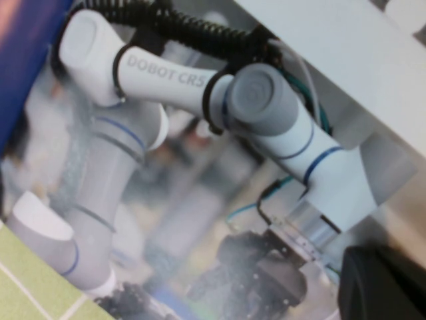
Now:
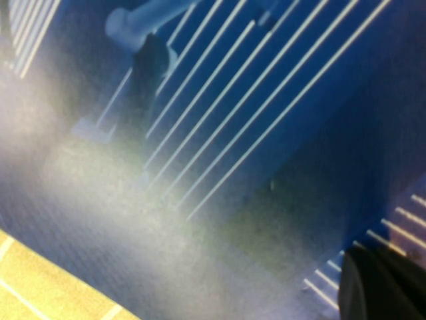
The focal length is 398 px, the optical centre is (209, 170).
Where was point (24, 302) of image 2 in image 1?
out of view
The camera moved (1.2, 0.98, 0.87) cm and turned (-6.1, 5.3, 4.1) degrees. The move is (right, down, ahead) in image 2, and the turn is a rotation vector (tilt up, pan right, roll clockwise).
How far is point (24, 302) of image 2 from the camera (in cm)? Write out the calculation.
In image 1: out of view, so can't triangulate
Estimated depth ≈ 17.0 cm
